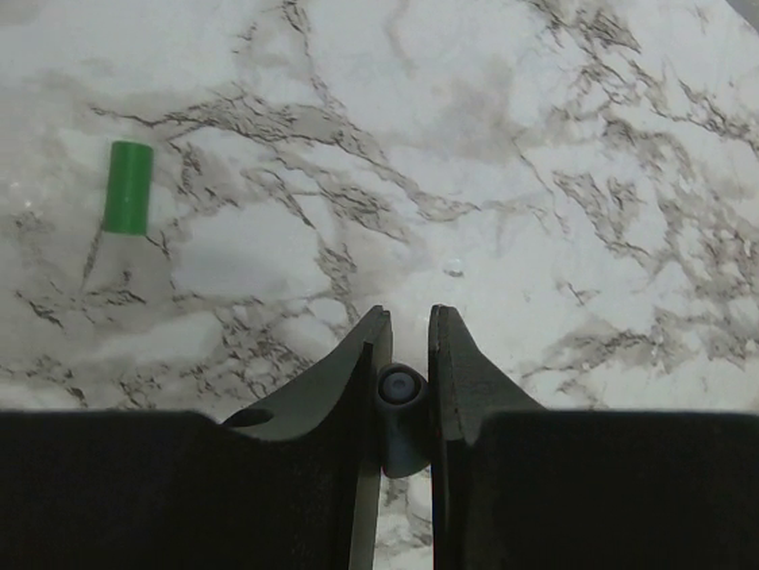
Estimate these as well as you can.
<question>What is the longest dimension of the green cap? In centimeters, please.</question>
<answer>3.0</answer>
